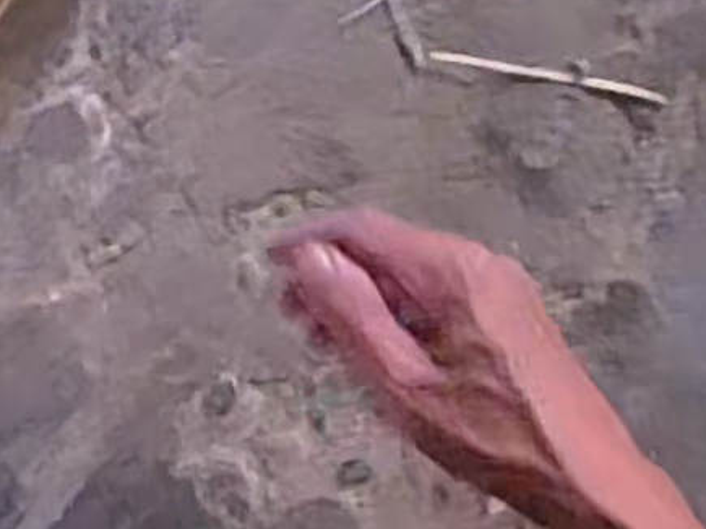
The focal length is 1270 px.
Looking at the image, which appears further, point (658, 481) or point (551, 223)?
point (551, 223)

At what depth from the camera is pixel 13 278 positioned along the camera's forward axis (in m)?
0.573

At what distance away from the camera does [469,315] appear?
42.7cm

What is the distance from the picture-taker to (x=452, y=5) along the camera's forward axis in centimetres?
61.9

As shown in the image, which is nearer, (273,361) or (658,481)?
(658,481)

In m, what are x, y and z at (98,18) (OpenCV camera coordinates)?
(-0.120, -0.116, 0.589)

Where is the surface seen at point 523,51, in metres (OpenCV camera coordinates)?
(0.082, -0.103, 0.618)

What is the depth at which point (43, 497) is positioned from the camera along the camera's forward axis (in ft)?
1.889

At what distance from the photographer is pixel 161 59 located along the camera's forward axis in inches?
23.43

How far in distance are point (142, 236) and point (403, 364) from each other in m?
0.202

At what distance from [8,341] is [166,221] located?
9.0 cm

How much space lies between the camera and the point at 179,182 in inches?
23.40

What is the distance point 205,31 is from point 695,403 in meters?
0.296

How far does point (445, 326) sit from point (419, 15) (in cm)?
23.6

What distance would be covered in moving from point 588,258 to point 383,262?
20.7 cm

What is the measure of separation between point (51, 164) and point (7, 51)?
2.22 inches

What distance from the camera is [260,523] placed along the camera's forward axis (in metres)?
0.589

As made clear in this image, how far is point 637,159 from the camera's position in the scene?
62.7 cm

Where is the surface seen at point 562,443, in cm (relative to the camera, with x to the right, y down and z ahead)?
(6.6, 5.7, 41.4)

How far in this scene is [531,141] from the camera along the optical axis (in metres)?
0.616

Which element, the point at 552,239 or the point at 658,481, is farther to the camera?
the point at 552,239
